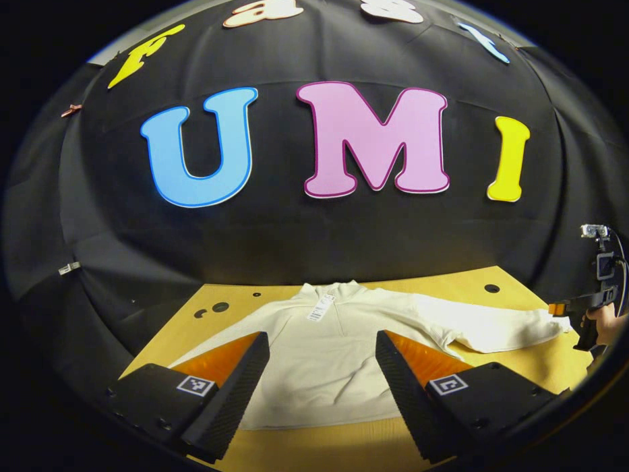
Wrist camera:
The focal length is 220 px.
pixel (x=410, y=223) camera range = 53.8 centimetres
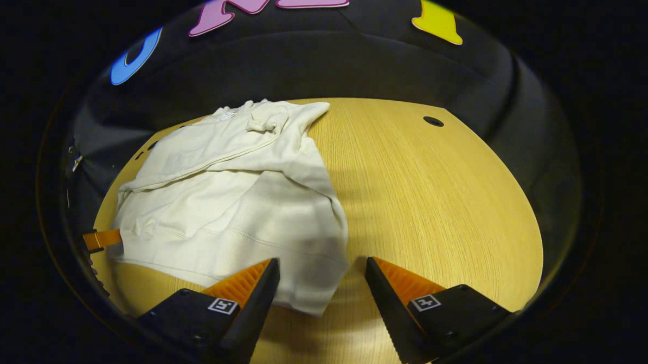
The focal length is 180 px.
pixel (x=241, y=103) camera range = 44.3 centimetres
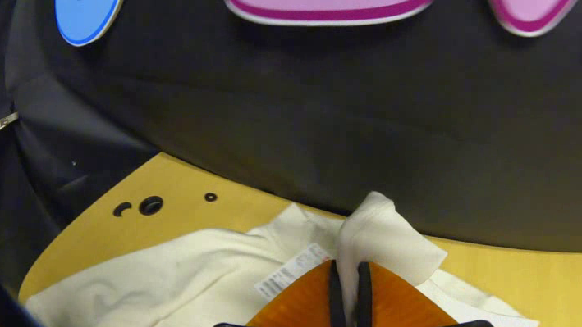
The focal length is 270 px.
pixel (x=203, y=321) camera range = 26.6 centimetres
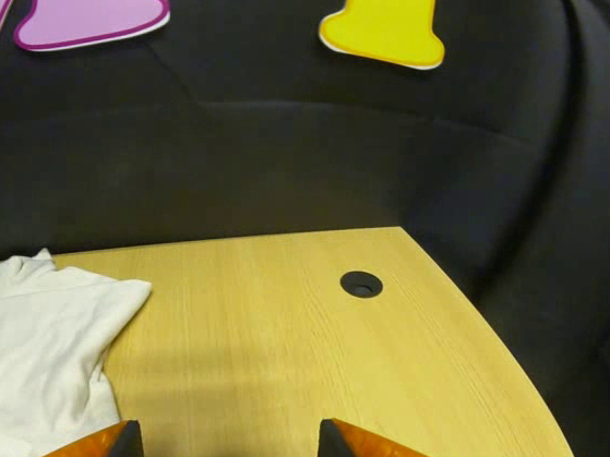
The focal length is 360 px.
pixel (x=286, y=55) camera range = 33.5 centimetres
